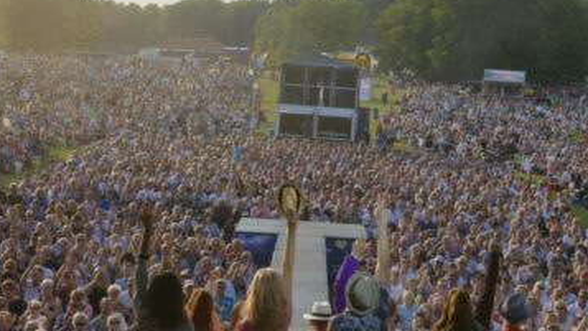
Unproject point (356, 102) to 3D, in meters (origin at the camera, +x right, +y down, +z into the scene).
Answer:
(2.53, -2.52, 38.11)

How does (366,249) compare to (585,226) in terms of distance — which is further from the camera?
(585,226)

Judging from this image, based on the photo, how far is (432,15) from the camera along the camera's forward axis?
71.4m

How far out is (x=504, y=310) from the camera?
5107mm

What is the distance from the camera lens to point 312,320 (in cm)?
502

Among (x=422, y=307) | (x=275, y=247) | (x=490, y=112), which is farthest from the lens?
(x=490, y=112)

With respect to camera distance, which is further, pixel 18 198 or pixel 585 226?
pixel 585 226

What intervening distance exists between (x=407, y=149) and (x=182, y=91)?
47.5 ft

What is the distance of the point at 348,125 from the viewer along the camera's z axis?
125 ft

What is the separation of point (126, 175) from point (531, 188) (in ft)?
32.5

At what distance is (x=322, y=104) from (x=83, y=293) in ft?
93.1

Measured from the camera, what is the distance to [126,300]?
10.4 metres

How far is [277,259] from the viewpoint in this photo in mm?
12066

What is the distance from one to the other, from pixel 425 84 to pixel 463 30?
17.9 feet

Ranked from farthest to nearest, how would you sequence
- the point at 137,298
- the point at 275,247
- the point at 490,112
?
the point at 490,112 > the point at 275,247 > the point at 137,298

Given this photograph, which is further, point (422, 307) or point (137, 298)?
point (422, 307)

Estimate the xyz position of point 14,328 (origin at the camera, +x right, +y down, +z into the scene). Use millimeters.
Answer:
(-2764, 1611, 9268)

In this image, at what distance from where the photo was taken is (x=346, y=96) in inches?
1501

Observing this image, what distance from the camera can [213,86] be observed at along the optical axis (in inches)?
2067

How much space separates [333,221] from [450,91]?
134ft

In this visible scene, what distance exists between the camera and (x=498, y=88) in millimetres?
66415

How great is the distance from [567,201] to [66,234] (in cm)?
1677

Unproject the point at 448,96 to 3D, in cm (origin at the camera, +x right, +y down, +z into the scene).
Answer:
(871, -388, 5313)
